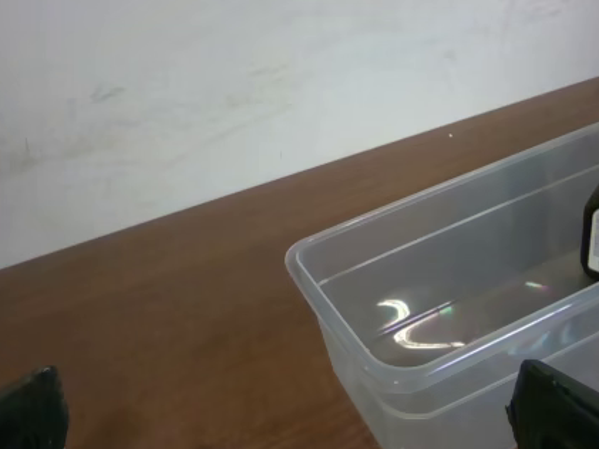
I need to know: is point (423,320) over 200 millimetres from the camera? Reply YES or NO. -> YES.
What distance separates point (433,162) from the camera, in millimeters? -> 585
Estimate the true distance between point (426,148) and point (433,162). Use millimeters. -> 47
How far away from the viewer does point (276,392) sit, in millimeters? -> 320
